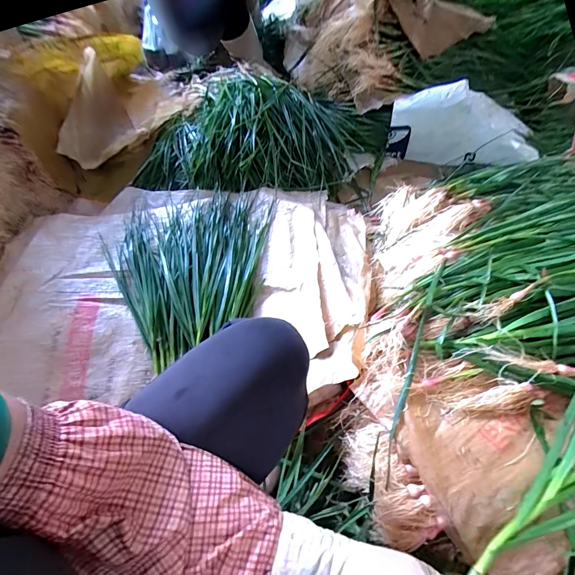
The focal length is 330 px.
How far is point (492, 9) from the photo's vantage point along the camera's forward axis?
1.339 metres

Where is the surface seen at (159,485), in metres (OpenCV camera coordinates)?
(-0.109, 0.167, 0.278)

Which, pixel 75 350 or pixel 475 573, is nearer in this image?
pixel 475 573

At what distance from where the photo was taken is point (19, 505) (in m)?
0.203

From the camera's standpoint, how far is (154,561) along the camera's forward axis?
26.1 centimetres

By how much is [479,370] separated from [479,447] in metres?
0.105

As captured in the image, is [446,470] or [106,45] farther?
[106,45]

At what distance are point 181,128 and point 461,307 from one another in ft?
2.890

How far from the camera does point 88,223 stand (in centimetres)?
91.2

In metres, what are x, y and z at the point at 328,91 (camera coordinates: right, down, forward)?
(0.149, -0.710, 1.188)

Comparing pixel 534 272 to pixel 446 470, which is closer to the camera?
pixel 446 470

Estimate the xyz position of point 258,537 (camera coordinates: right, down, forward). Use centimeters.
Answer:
(-2.5, 21.0, 27.5)

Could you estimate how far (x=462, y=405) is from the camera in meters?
0.473

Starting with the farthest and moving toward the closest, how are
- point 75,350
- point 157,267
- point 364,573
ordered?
point 157,267
point 75,350
point 364,573

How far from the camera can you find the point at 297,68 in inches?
52.44

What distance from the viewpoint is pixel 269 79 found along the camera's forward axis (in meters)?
1.080

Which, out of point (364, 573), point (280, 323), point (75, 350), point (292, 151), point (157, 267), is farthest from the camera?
point (292, 151)

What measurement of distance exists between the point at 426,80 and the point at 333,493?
130.2cm

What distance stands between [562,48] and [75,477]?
178.2cm

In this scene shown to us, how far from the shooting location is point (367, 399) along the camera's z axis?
1.673 ft

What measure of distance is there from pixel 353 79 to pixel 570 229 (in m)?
0.853

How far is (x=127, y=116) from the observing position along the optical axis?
1107 millimetres

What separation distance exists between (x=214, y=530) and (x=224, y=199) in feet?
2.771
